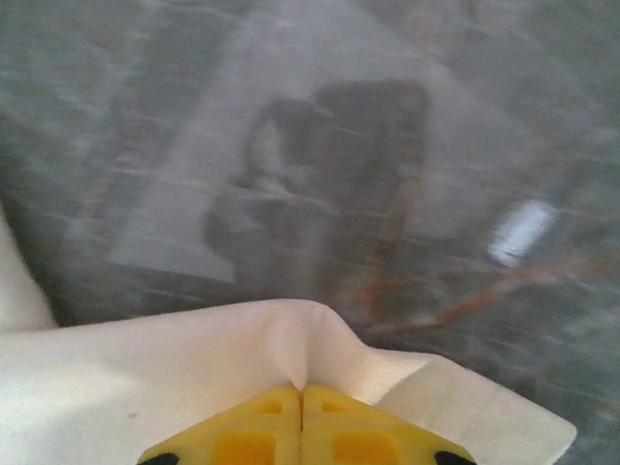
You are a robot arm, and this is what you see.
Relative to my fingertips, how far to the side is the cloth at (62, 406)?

About 0.053 m left, I think.

